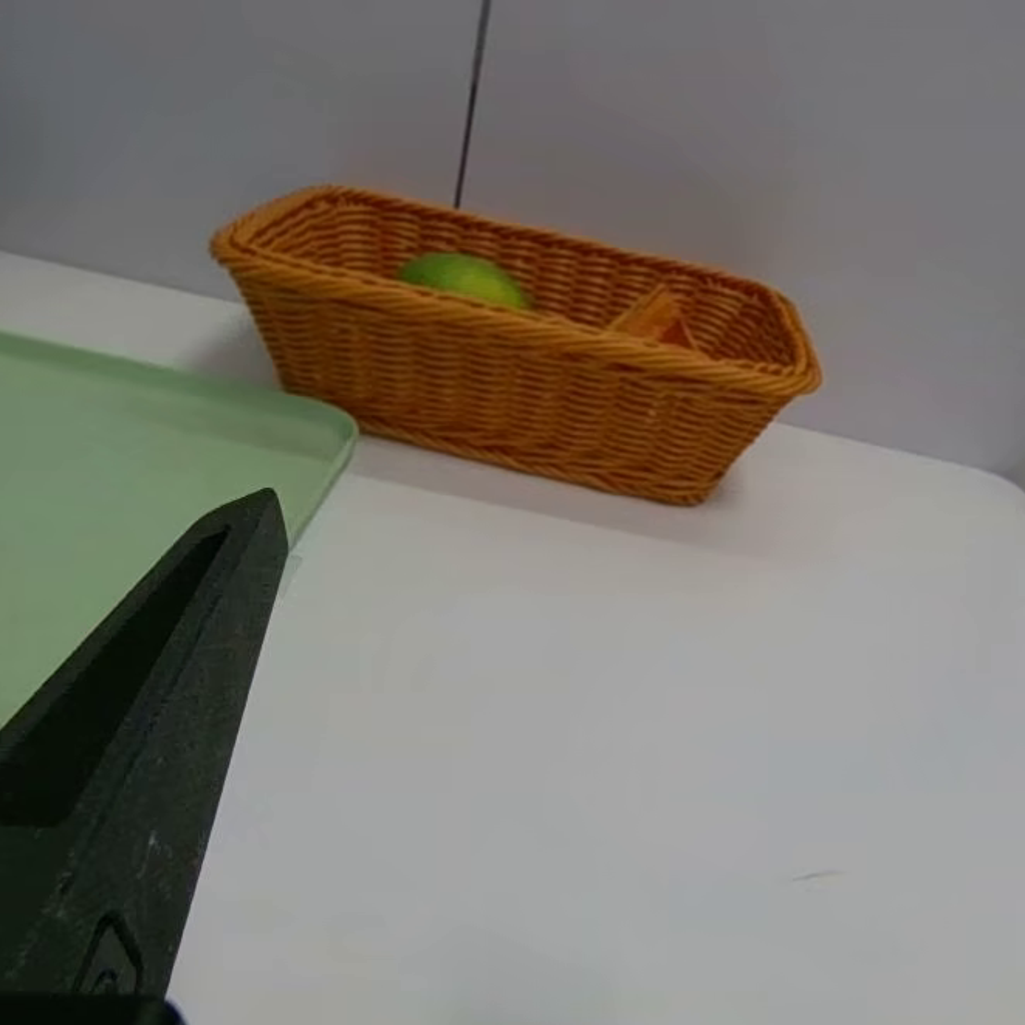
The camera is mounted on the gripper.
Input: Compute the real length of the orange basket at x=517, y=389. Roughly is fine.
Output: Approximately 25 centimetres.
